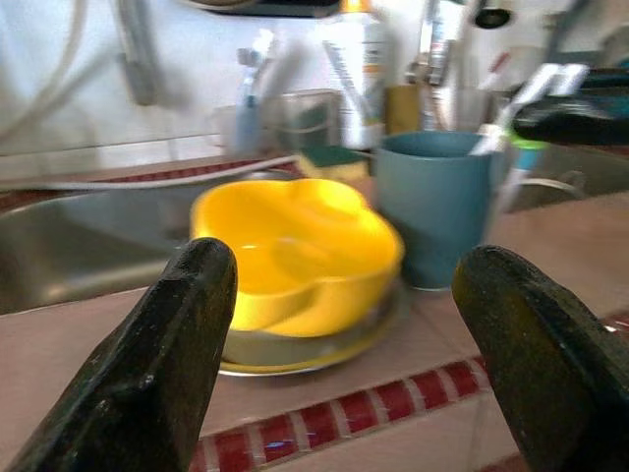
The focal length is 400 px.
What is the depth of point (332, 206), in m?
0.276
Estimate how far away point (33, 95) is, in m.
0.562
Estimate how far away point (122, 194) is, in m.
0.568
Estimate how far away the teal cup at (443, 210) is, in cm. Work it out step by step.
Physical size: about 6.8 cm
Edges: (379, 210), (488, 210)
Size in pixels = 488 - 379 = 109 px
Distance from the camera = focal length * physical size / size in pixels = 400 * 6.8 / 109 = 25.0 cm
